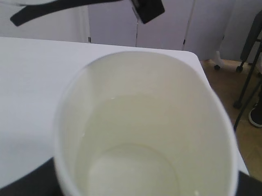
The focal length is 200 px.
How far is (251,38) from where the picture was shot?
1139 mm

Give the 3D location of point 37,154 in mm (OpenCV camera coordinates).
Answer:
(-123, 83, 268)

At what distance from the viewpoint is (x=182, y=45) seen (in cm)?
136.0

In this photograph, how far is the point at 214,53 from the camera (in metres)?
1.42

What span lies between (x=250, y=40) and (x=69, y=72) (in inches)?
43.53

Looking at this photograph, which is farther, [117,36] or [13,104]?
[117,36]

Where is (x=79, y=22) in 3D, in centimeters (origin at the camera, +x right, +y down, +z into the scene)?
(-27.5, -37.1, 108.5)

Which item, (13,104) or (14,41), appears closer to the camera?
(13,104)

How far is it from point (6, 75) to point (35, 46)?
13.3 centimetres

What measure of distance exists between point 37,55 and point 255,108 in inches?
43.54

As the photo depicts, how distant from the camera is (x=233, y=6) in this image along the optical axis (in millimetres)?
1227

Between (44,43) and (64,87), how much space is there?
0.673 ft

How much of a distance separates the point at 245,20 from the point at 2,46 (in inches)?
52.97

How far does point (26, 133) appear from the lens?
0.29 metres

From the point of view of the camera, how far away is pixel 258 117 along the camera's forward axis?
108.6cm

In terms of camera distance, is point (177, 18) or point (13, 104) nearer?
point (13, 104)

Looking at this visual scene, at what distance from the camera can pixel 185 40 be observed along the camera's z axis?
1342 mm

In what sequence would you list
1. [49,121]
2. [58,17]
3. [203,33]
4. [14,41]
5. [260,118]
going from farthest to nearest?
[203,33], [260,118], [58,17], [14,41], [49,121]

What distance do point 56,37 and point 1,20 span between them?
283 mm

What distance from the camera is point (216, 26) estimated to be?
1297mm

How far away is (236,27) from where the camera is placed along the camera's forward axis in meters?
1.31

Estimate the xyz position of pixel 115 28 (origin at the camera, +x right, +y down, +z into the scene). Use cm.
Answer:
(-9.5, -39.4, 125.3)

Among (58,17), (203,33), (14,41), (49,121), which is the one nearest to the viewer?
(49,121)
